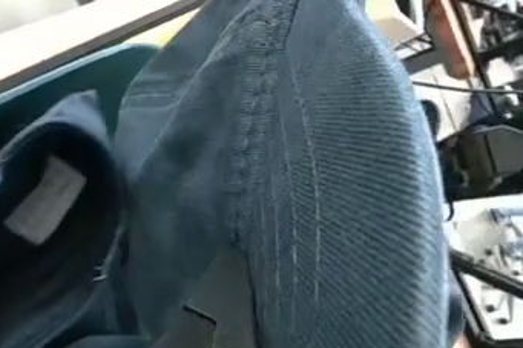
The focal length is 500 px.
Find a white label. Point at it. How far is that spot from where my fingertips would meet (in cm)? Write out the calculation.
Where the fingertips would meet: at (290, 281), depth ~ 11.0 cm
White label: at (46, 201), depth ~ 16.1 cm
Forward = object depth - fingertip depth = 16.1 - 11.0 = 5.1 cm
Right of the fingertips ~ -7.4 cm
Down from the fingertips ~ -1.7 cm
Total distance = sqrt(forward**2 + right**2 + down**2) = sqrt(5.1**2 + (-7.4)**2 + (-1.7)**2) = 9.1 cm
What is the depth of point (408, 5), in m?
0.586
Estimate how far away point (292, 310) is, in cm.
7.4
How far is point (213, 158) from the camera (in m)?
0.116
